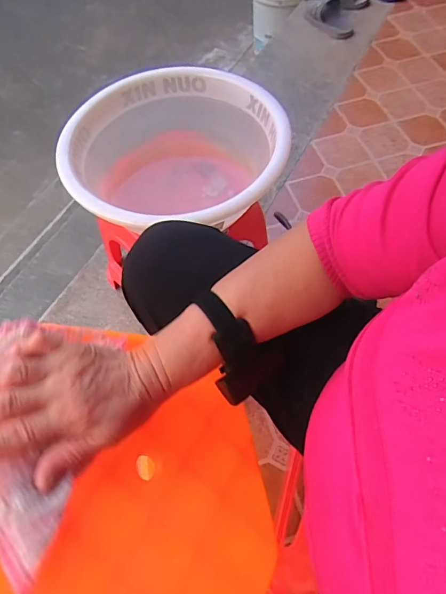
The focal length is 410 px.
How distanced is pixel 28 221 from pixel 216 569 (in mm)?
1614

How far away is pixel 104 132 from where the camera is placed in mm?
794

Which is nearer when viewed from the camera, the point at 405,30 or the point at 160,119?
the point at 160,119

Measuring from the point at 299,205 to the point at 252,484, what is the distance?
90.1cm

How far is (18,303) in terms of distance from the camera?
1.248m

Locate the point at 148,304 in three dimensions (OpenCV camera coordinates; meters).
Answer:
(-0.092, 0.009, 0.504)

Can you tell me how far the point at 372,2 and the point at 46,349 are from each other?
6.656ft

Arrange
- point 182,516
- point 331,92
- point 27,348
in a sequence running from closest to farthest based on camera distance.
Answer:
point 27,348 → point 182,516 → point 331,92

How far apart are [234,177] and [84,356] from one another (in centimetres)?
55.3

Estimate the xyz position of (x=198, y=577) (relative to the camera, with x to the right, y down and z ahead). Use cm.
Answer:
(-2.2, 24.7, 36.1)

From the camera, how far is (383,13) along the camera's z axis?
166.9cm

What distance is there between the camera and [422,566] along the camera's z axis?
21.0 cm

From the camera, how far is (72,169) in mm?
673

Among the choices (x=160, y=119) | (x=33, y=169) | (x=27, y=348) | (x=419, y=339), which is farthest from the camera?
(x=33, y=169)

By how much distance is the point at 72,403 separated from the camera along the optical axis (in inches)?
12.78

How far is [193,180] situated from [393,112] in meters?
0.929

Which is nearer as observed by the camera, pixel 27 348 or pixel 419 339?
pixel 419 339

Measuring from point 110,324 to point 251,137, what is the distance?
553 millimetres

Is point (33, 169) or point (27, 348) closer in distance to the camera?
point (27, 348)

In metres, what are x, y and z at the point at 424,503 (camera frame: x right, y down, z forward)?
(0.107, 0.110, 0.217)

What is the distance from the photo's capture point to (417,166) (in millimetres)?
300

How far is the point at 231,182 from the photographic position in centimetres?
79.5

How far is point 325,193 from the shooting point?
1.221 m
